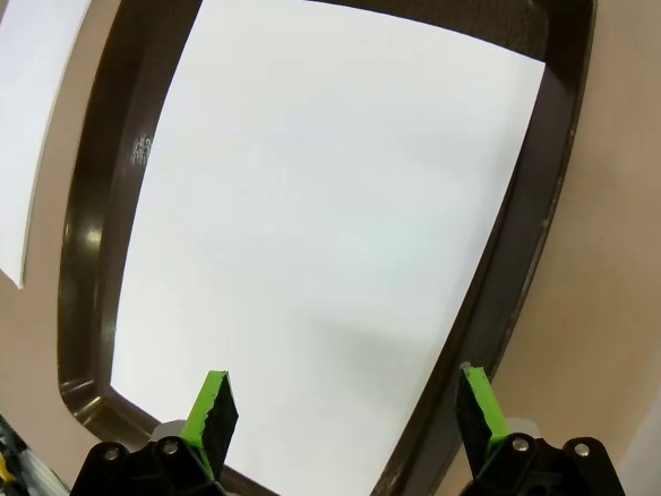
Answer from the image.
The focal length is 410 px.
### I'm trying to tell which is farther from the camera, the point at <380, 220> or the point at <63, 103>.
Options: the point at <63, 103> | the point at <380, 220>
the point at <63, 103>

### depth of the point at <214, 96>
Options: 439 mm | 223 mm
223 mm

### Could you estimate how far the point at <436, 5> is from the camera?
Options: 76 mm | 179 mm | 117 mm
179 mm

